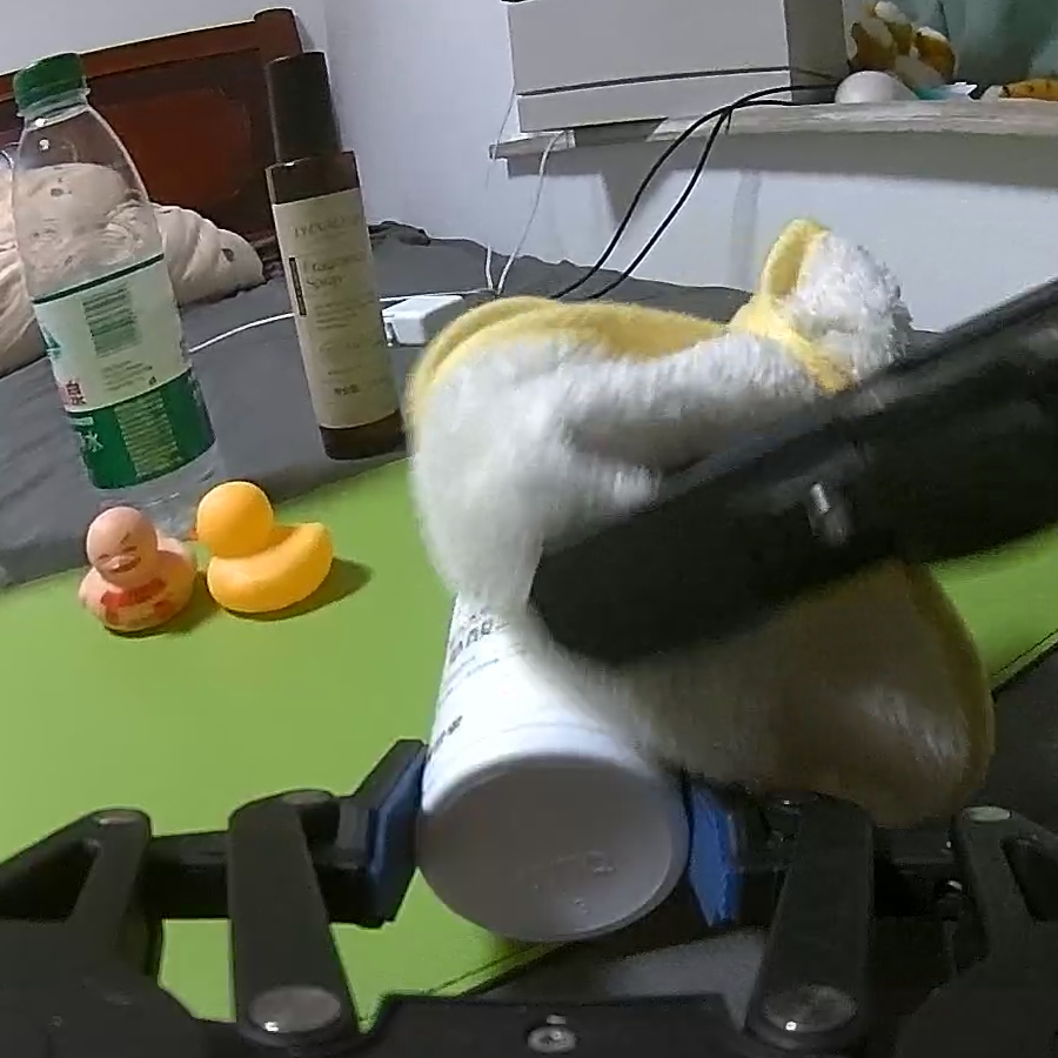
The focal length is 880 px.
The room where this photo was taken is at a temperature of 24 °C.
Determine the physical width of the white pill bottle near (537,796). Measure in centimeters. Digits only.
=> 4.4
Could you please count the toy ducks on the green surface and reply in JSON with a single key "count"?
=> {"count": 2}
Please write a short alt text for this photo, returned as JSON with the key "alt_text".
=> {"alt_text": "A black gripper with blue pads holds a white container beside a fluffy white and yellow item, with toy ducks and bottles in the background."}
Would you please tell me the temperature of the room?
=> The room is at a temperature of 24 °C.
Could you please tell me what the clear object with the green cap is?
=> A plastic bottle
